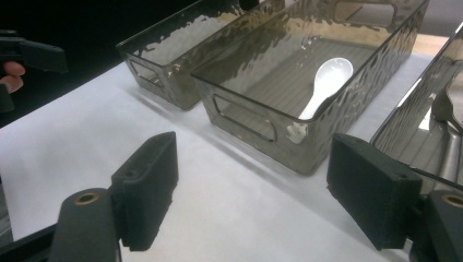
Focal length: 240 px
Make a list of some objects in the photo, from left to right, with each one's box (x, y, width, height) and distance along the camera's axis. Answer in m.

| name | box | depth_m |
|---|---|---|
| translucent gray plastic bin | [116, 0, 168, 110] | 0.427 |
| translucent gray plastic bin | [192, 0, 236, 175] | 0.337 |
| white plastic spoon | [299, 58, 54, 62] | 0.298 |
| translucent gray plastic bin | [371, 28, 92, 147] | 0.233 |
| metal spoon | [431, 72, 32, 110] | 0.227 |

